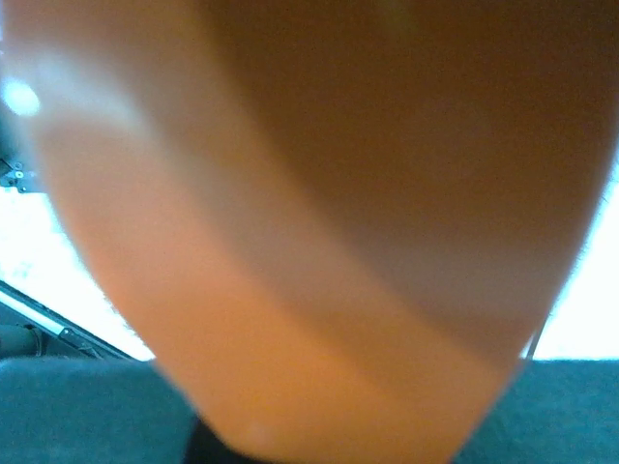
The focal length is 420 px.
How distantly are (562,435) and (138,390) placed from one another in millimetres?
33

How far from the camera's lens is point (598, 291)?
44.0 cm

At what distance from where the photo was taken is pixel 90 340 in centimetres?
51.7

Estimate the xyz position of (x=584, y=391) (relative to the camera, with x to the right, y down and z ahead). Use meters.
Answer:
(0.022, 0.013, 0.031)

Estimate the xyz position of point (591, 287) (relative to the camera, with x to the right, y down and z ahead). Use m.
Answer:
(0.315, 0.062, 0.442)

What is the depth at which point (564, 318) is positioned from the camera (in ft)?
1.438

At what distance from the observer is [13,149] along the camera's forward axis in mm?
274

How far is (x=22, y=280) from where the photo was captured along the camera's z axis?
1.801 ft

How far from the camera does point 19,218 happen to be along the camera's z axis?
57.5 centimetres

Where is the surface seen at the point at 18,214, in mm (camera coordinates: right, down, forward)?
(-383, -24, 577)

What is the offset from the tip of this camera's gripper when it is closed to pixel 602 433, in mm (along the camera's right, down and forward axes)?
(12, -5, -120)

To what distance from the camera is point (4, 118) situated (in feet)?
0.850

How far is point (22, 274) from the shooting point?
21.70 inches

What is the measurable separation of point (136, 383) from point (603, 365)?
38 mm

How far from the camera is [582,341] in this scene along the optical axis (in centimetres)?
42.9

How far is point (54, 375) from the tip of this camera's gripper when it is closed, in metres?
0.118

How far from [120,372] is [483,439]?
2.9 centimetres

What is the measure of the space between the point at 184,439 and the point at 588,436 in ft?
0.098

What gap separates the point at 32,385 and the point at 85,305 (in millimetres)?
556
